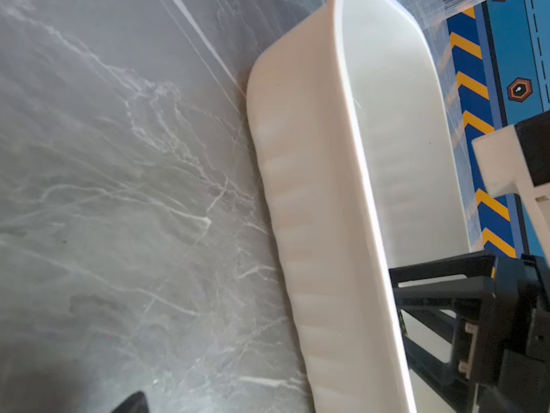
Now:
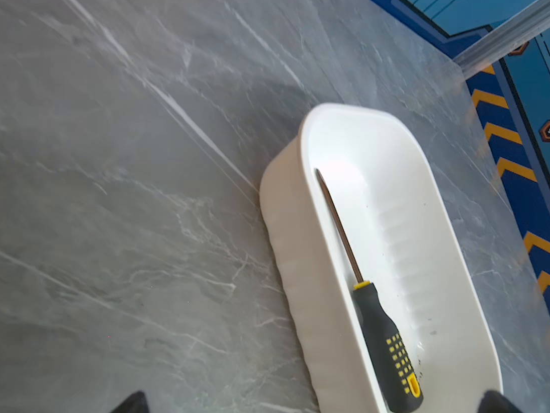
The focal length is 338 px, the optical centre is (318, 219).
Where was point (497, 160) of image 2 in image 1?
[462, 112]
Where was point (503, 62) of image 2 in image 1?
[486, 6]
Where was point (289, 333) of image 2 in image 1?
[276, 287]
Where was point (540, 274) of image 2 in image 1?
[482, 231]
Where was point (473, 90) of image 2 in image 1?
[451, 32]
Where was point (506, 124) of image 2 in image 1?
[477, 75]
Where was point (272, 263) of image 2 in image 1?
[258, 194]
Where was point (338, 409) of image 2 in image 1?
[337, 382]
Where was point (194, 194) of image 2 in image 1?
[152, 75]
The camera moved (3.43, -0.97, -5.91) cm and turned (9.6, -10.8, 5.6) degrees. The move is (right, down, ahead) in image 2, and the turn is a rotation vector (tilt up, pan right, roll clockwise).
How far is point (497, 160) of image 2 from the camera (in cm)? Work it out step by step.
In image 1: (462, 112)
Lens distortion: small, but non-square pixels can throw off triangulation
Estimated depth ~ 77.5 cm
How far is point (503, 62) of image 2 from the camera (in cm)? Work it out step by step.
In image 1: (486, 6)
Lens distortion: small, but non-square pixels can throw off triangulation
Estimated depth ~ 75.9 cm
